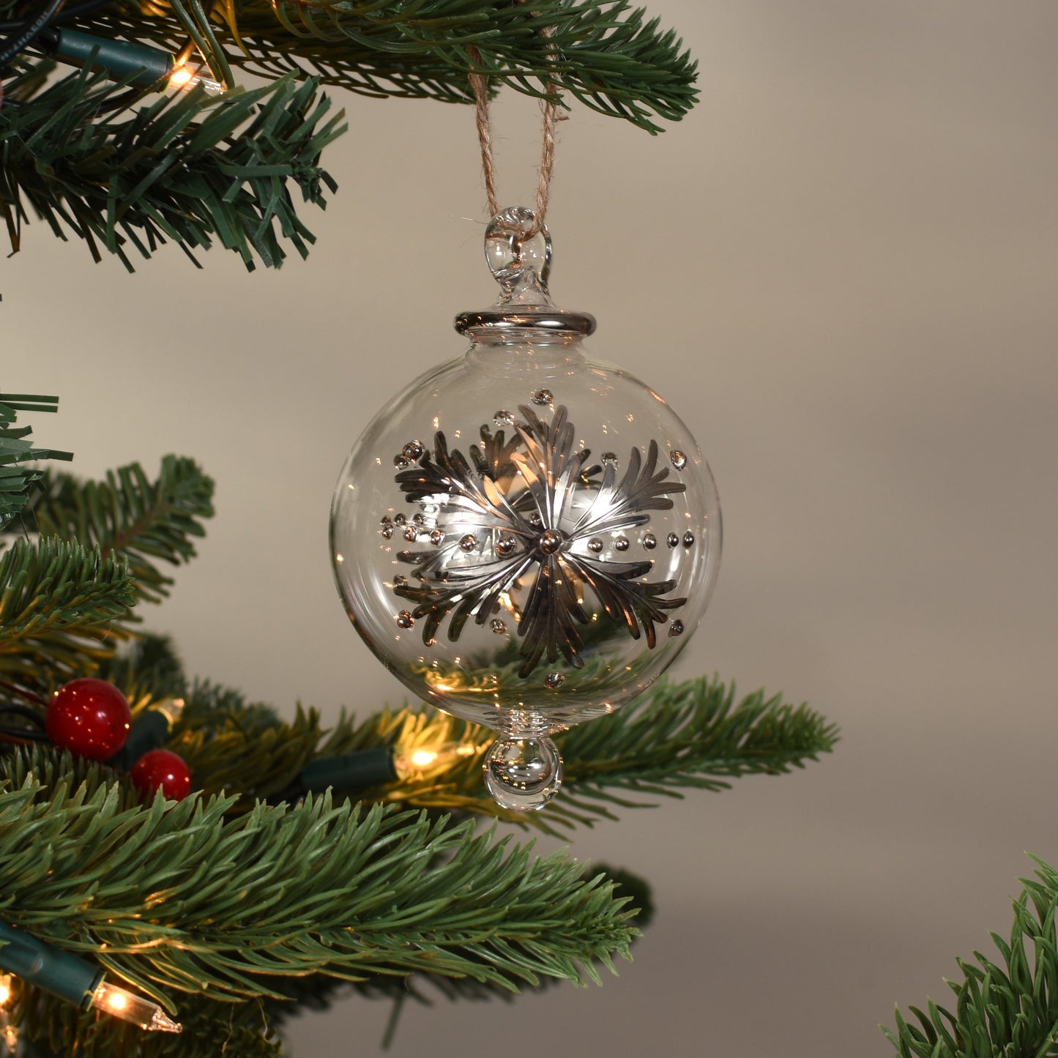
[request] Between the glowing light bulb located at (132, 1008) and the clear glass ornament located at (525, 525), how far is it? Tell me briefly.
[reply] Looks like 10.8 centimetres.
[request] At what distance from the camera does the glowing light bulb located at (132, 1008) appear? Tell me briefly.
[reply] It's roughly 31.8 centimetres from the lens.
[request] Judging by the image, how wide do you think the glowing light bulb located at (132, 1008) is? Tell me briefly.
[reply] Maybe 0.5 centimetres.
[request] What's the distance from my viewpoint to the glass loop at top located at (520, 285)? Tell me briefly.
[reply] Approximately 37.8 centimetres.
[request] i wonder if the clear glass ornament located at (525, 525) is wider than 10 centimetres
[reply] No
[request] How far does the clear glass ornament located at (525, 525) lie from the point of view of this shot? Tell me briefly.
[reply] 33.8 centimetres, roughly.
